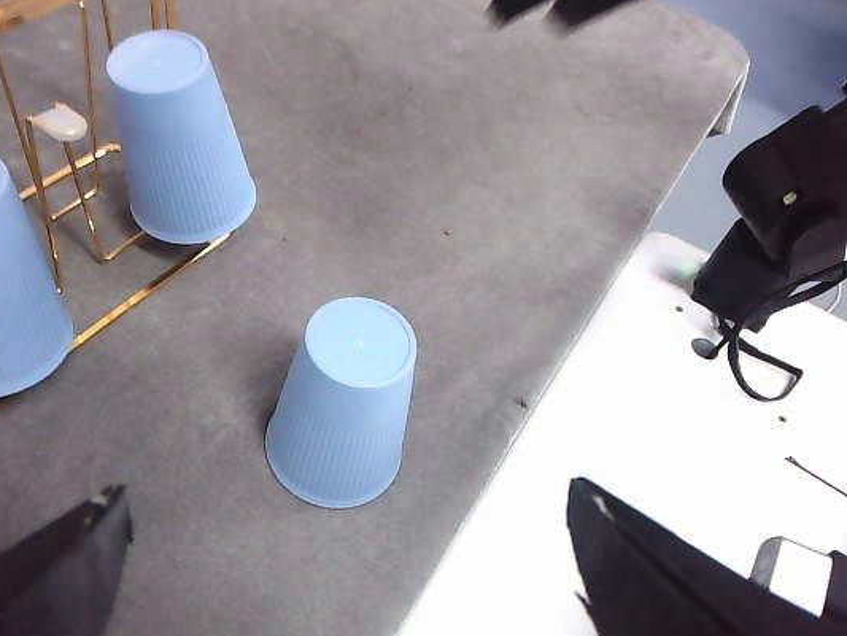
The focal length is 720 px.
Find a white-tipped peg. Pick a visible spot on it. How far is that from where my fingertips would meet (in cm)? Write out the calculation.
Where the fingertips would meet: at (356, 503), depth ≈ 12.3 cm
White-tipped peg: at (62, 120), depth ≈ 36.6 cm
Ahead = object depth - fingertip depth = 36.6 - 12.3 = 24.3 cm
Right of the fingertips ≈ -14.6 cm
Down from the fingertips ≈ -13.6 cm
Distance = √(ahead² + right² + down²) = √(24.3² + (-14.6)² + (-13.6)²) = 31.4 cm
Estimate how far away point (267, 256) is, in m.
0.528
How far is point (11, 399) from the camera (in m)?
0.428
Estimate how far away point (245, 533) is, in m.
0.400
